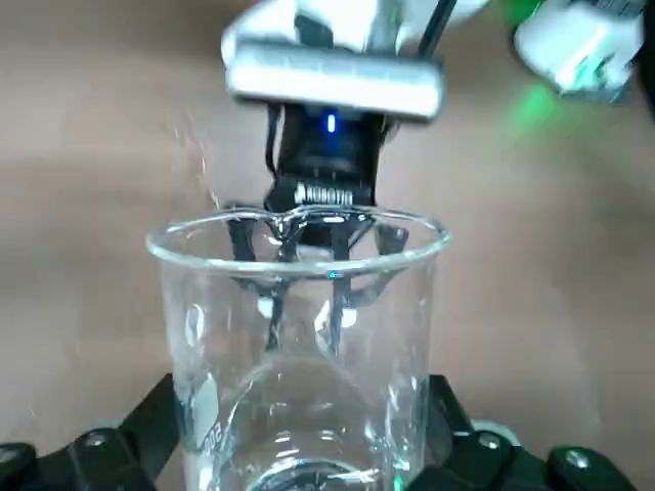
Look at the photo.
closest to lens, the point at x=608, y=190 or the point at x=367, y=213 = the point at x=367, y=213
the point at x=481, y=139 distance from lens = 60 cm
depth excess of the point at x=446, y=145 over the point at x=481, y=327 = 10 cm
lens-to-point at x=413, y=433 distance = 24 cm
the point at x=376, y=227 observed depth = 27 cm
